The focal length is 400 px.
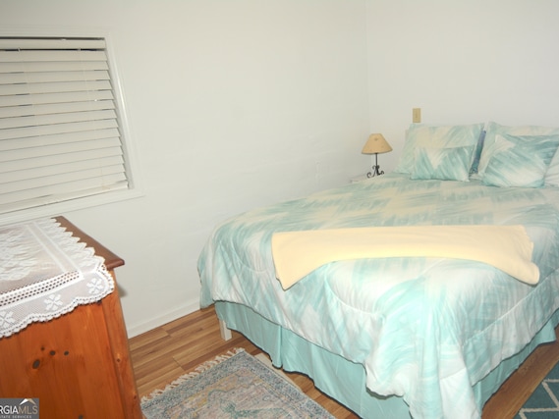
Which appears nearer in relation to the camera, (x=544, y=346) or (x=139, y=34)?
(x=544, y=346)

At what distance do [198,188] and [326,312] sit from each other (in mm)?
1493

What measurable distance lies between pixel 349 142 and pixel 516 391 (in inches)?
92.2

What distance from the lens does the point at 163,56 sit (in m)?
2.43

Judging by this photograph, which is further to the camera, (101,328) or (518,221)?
(518,221)

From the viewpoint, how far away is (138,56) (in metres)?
2.34

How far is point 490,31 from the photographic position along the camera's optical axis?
270 cm

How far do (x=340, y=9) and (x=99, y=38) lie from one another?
1.97 m

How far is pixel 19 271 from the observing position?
1153 mm

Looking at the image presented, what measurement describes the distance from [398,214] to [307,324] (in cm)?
77

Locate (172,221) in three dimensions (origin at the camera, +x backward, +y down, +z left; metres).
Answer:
(-2.62, 0.08, 0.70)

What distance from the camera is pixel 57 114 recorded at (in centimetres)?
221

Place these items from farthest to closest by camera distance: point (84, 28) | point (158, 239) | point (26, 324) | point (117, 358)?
1. point (158, 239)
2. point (84, 28)
3. point (117, 358)
4. point (26, 324)

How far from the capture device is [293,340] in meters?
1.83

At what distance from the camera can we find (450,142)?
2.69 m

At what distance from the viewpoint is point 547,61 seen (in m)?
2.47

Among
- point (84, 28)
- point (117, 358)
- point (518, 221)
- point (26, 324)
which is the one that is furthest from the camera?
point (84, 28)

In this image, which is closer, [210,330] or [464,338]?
[464,338]

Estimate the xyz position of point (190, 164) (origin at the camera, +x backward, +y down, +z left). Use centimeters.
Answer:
(-264, -30, 59)

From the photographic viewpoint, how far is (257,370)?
2041 mm

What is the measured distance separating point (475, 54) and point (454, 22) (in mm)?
299

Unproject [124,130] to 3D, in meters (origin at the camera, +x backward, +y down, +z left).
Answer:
(-2.36, -0.47, 0.92)

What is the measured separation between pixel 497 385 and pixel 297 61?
2.52 metres
